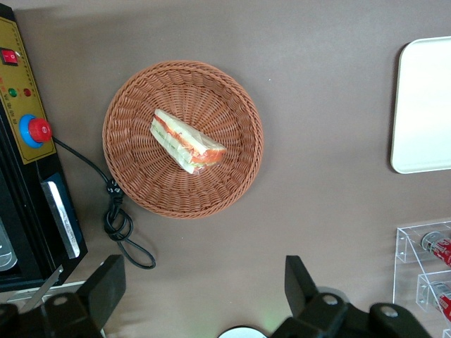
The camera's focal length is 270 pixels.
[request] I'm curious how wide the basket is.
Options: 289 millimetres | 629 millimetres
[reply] 289 millimetres
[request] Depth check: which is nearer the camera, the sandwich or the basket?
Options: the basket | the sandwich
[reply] the sandwich
